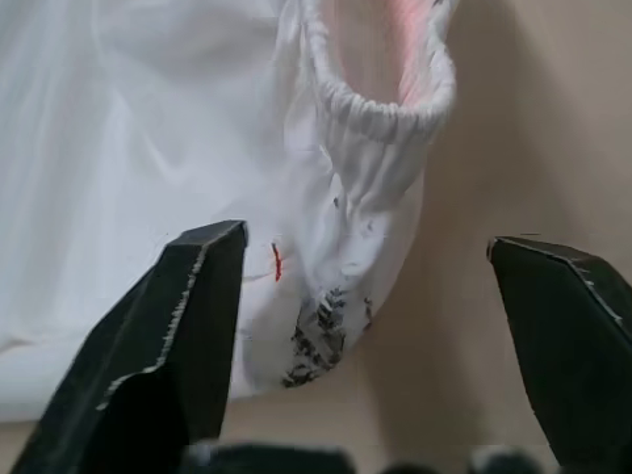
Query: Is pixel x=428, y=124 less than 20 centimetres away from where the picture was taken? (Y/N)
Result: Y.
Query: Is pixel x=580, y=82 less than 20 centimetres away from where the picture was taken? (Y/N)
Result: Y.
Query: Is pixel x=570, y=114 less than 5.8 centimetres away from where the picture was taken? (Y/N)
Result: N.
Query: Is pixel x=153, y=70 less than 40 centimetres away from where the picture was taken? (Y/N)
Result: Y.
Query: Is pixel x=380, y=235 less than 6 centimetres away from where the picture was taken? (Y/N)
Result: N.
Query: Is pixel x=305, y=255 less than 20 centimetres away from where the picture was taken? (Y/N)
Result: Y.
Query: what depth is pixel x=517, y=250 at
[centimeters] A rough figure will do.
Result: 9 centimetres.
